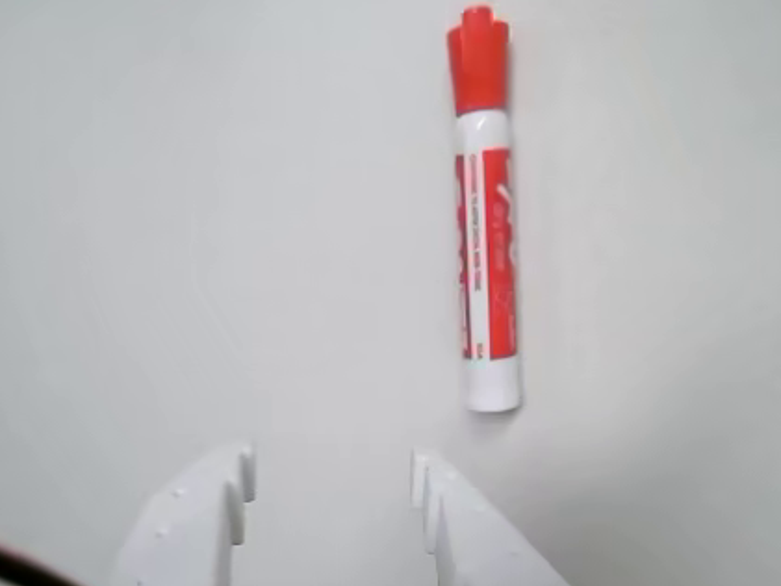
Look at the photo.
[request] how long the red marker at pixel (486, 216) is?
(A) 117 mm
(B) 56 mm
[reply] A
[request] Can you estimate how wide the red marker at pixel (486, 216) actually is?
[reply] 16 mm.
